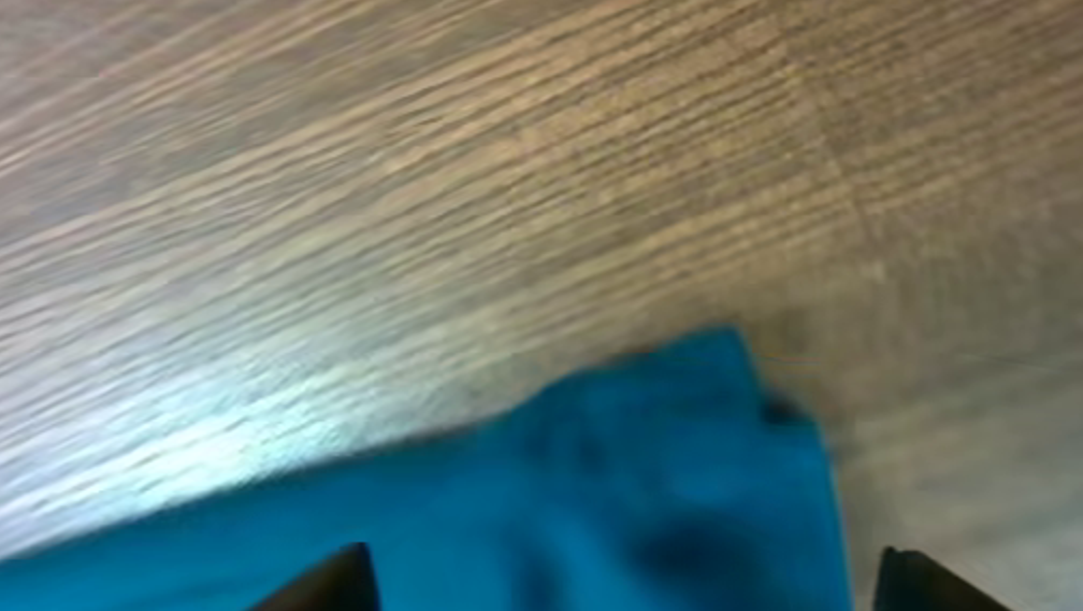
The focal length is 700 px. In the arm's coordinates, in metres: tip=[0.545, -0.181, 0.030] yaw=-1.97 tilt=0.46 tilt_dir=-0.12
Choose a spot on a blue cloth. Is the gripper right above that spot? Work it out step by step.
Blue cloth: at (602, 534)
Going straight down, the gripper lands at: (668, 513)
Error right in the image ≈ -0.012 m
Error up in the image ≈ -0.004 m
Image right, in the arm's axes = (cos(yaw), sin(yaw)) = (cos(-1.97), sin(-1.97)) = (-0.389, -0.921)
Image up, in the arm's axes = (-sin(yaw), cos(yaw)) = (0.921, -0.389)
Move = error right × image right + error up × image up = -0.012 × (-0.389, -0.921) + (-0.004) × (0.921, -0.389) = (0.001, 0.013) m
New position = tip + move = (0.545, -0.181) + (0.001, 0.013) = (0.546, -0.168) m
Distance to move = √(0.001² + 0.013²) = 0.013 m
Lined up (within 0.02 m)? 0.013 < 0.02, so yes
